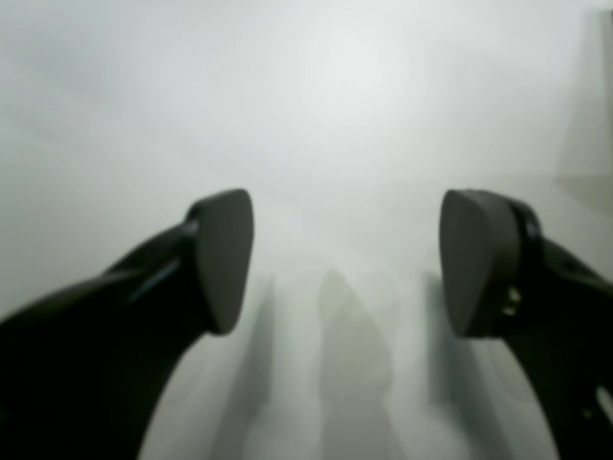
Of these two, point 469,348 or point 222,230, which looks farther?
point 469,348

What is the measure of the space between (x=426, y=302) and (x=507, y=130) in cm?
8.0

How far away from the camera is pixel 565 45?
5.36 inches

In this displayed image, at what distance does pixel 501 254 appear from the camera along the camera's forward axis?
0.067 meters

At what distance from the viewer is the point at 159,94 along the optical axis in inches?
6.82

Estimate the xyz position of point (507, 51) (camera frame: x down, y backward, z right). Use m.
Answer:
(-0.078, -0.141, 0.088)

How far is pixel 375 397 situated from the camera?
13.8 centimetres

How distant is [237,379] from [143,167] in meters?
0.105

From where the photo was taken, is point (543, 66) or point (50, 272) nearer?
point (543, 66)

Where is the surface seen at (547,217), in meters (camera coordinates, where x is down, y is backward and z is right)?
(-0.005, -0.130, 0.098)

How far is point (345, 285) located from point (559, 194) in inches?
3.77

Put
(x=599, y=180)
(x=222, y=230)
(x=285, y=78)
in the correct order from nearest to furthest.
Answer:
1. (x=222, y=230)
2. (x=599, y=180)
3. (x=285, y=78)

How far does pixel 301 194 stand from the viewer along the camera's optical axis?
0.154 m

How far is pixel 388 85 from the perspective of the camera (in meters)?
0.151

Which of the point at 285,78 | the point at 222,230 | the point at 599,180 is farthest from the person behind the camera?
the point at 285,78

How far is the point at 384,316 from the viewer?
14.1cm

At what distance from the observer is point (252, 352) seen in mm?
151

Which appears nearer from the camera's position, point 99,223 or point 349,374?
point 349,374

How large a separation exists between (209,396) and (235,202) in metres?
0.097

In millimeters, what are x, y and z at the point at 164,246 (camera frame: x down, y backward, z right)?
(4, -77, -29)

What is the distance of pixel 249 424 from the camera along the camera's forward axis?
0.147m

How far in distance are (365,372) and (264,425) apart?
48 mm

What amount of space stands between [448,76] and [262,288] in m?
0.123
